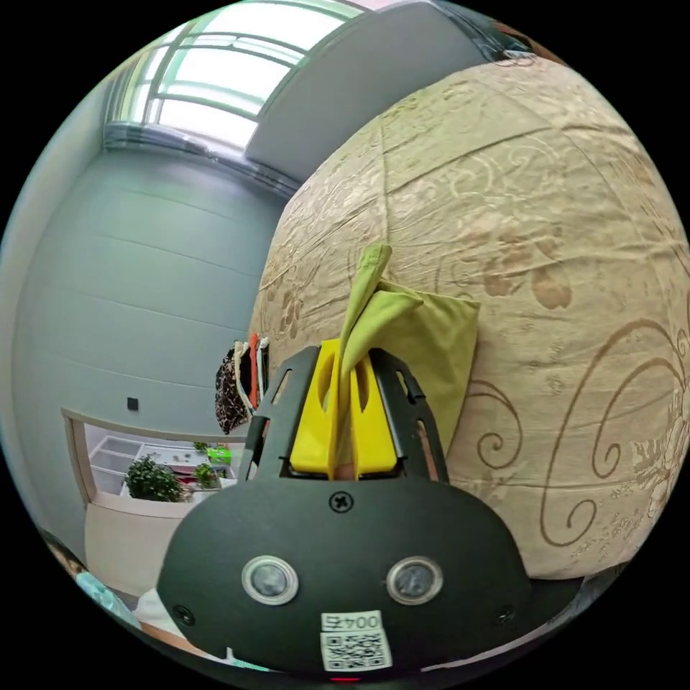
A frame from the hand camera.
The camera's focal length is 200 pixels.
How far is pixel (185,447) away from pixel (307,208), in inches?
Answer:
roughly 228.7 in
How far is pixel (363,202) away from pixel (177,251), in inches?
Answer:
roughly 73.2 in
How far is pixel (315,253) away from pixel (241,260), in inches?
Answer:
roughly 58.4 in
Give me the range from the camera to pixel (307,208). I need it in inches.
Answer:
roughly 39.6 in
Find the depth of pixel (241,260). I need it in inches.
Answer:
roughly 70.5 in
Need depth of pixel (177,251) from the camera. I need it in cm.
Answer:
roughly 135.3 cm
